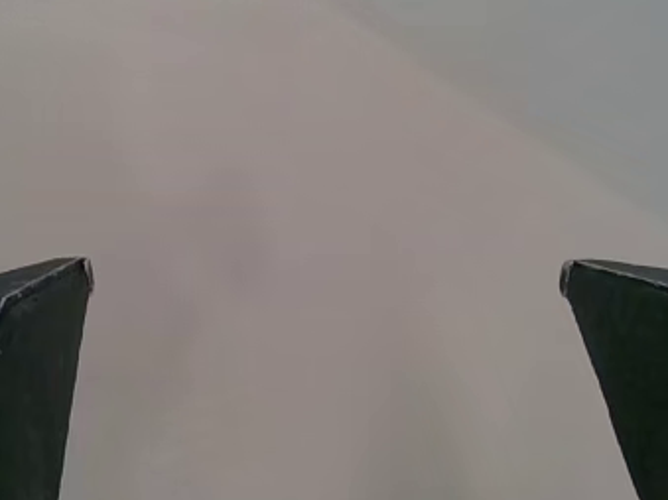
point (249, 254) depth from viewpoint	29.3 centimetres.
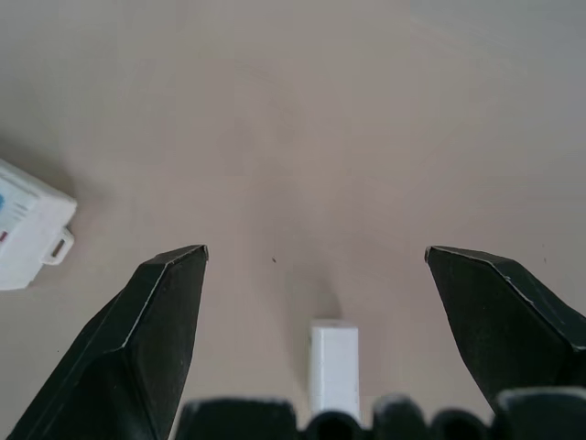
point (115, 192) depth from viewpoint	21.9 centimetres.
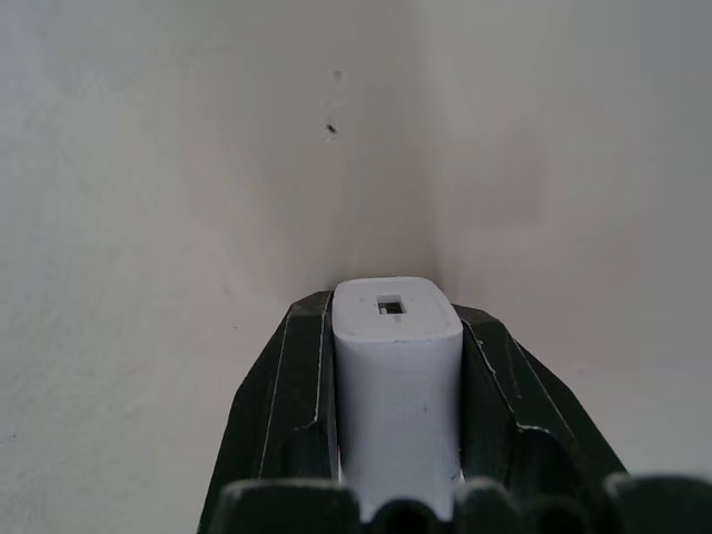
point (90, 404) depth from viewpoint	11.8 centimetres.
